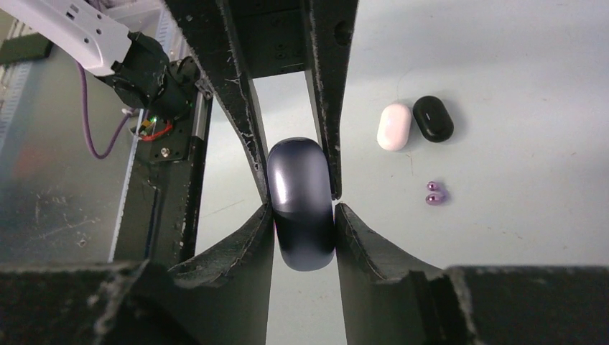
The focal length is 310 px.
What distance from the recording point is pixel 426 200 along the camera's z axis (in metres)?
0.376

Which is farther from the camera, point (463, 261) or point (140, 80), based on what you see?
point (140, 80)

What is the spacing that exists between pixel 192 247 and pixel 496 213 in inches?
16.03

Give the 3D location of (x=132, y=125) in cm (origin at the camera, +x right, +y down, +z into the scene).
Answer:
(-31.7, -8.8, 55.7)

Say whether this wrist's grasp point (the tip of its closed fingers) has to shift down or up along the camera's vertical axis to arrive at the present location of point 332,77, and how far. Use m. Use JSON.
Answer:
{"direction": "up", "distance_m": 0.057}

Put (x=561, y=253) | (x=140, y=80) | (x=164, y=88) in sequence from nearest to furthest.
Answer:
1. (x=561, y=253)
2. (x=140, y=80)
3. (x=164, y=88)

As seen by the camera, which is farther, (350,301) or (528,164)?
(528,164)

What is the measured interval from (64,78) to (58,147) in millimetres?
171

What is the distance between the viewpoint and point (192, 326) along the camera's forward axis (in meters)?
0.048

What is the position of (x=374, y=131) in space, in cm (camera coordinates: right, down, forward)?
(9.4, -6.0, 43.3)

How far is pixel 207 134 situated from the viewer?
512 mm

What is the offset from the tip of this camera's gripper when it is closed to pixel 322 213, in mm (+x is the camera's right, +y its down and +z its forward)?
(7, 0, -20)

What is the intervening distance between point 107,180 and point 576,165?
2.236ft

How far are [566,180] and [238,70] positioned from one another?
0.402 metres

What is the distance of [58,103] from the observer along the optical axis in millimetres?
632

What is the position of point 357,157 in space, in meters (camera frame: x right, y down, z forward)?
(0.069, -0.023, 0.427)

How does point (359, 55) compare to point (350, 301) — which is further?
point (359, 55)

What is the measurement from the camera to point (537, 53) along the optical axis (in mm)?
408

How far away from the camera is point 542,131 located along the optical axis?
37.5 centimetres

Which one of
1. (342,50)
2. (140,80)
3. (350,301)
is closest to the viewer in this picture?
(350,301)

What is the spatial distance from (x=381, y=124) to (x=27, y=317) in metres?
0.409

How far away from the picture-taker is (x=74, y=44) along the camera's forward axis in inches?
13.99

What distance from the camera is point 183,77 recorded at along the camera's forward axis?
543 millimetres

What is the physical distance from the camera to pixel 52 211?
0.539 m

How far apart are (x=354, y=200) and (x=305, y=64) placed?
0.969ft

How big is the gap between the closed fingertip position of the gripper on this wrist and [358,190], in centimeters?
27.2

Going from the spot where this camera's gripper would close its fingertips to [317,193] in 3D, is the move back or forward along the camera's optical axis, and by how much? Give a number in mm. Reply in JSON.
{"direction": "back", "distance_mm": 21}
